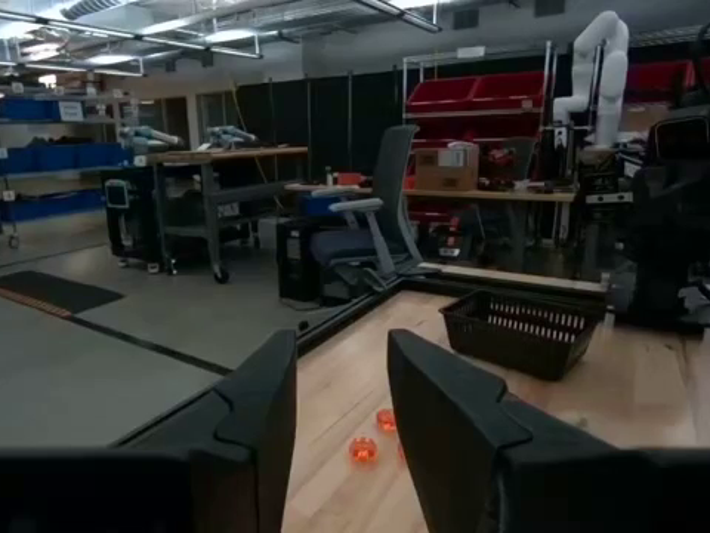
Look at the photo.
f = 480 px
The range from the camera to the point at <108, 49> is 537.1 cm.
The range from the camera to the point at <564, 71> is 360.7 cm.
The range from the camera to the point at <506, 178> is 303.1 cm.
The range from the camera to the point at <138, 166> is 369.9 cm.
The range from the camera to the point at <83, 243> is 481.2 cm.
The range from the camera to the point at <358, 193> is 265.6 cm.
